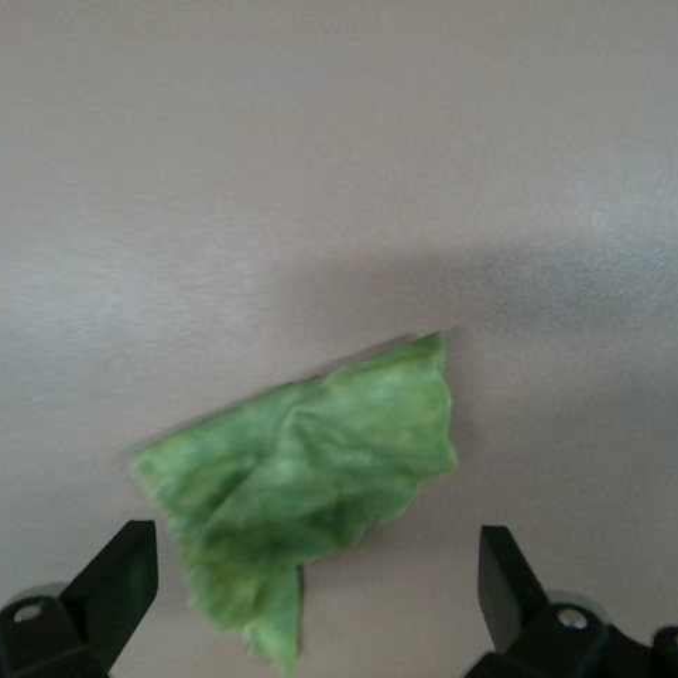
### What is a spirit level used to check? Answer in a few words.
Whether a surface is level

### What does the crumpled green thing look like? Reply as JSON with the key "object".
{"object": "piece of cloth or leaf"}

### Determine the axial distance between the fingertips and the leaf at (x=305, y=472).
Roughly 2.2 centimeters.

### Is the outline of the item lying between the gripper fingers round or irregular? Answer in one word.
Irregular

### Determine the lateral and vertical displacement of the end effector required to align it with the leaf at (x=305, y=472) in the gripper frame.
0.6 centimeters to the left, 1.8 centimeters up.

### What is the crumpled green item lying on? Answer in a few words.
A plain greyish surface

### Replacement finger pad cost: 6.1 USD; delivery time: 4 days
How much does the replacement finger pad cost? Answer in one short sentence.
The replacement finger pad costs 6.1 USD.

